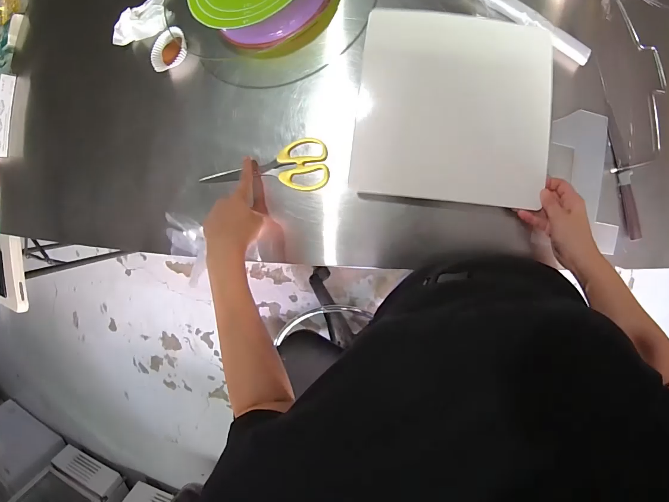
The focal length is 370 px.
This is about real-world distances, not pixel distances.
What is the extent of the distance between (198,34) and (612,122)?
0.686m

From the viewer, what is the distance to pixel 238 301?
393 millimetres

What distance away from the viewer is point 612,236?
0.421 meters

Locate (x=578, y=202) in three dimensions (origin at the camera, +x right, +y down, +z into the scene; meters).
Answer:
(0.286, -0.054, 0.359)

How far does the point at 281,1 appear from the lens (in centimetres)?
37.9

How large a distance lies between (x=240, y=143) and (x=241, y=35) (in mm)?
183

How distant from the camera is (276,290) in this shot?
144.9 centimetres

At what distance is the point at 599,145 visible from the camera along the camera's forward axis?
0.405m

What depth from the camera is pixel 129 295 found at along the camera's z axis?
1690 mm

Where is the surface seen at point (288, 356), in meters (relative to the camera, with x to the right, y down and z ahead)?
(-0.099, 0.217, 0.732)

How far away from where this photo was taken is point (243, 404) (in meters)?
0.382

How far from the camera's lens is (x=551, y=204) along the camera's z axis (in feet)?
1.246

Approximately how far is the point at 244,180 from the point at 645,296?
5.496 feet

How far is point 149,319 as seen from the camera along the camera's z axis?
1.705 metres

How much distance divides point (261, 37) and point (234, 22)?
10.9 cm

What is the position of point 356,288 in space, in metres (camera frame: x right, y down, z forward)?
(0.081, 0.138, 1.350)
